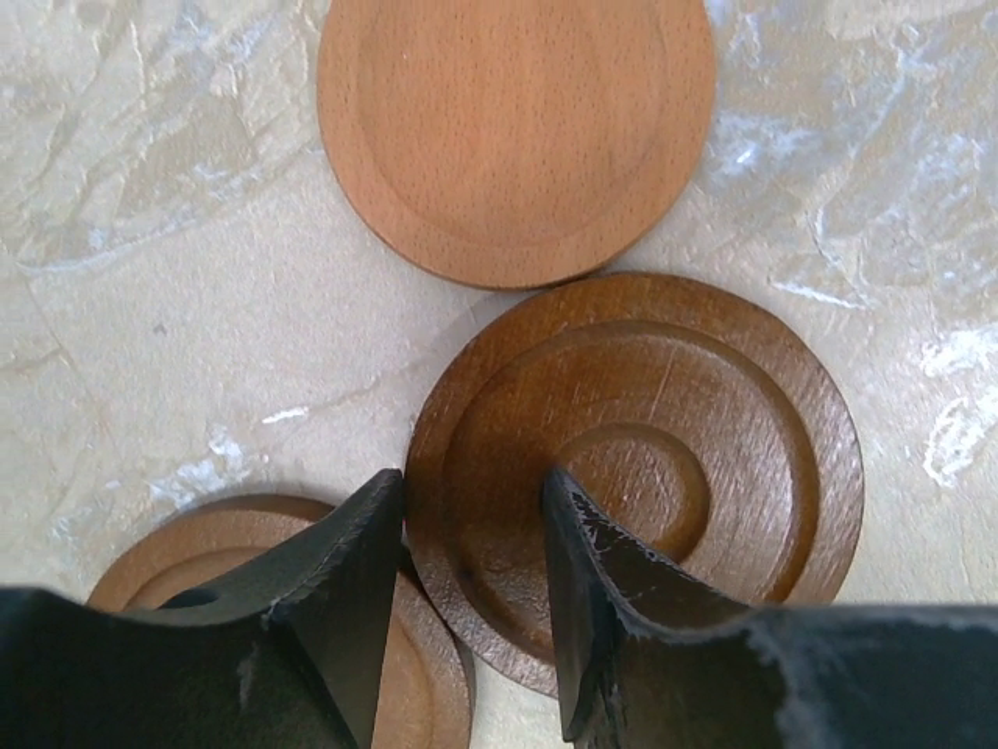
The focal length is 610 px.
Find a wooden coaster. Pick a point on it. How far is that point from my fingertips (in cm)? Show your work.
Where the fingertips would meet: at (473, 482), depth ≈ 14.8 cm
Wooden coaster: at (680, 401), depth ≈ 14.2 cm
Ahead = object depth − fingertip depth = 14.2 − 14.8 = -0.6 cm
Right of the fingertips ≈ 4.9 cm
Down from the fingertips ≈ -2.0 cm
Total distance = √(ahead² + right² + down²) = √((-0.6)² + 4.9² + (-2.0)²) = 5.3 cm
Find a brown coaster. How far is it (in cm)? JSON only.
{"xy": [424, 706], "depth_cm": 16.8}
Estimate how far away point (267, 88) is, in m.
0.14
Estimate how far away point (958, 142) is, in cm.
13.6
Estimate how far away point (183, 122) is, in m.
0.15
